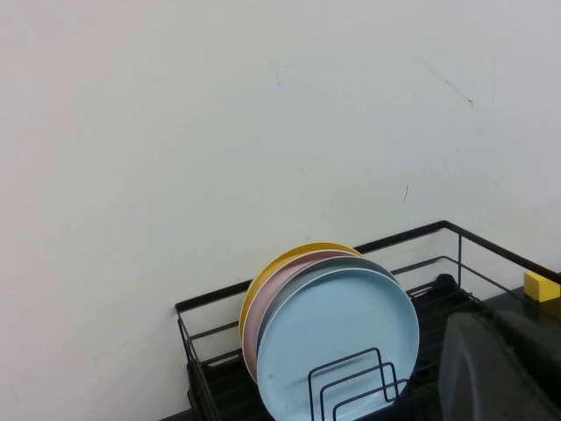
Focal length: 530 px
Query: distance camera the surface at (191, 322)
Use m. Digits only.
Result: 0.727
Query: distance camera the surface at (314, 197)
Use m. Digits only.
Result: 0.718
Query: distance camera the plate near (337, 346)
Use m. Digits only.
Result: 0.610
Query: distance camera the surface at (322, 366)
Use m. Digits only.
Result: 0.597
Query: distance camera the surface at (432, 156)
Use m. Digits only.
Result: 0.758
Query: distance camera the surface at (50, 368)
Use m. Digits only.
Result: 0.666
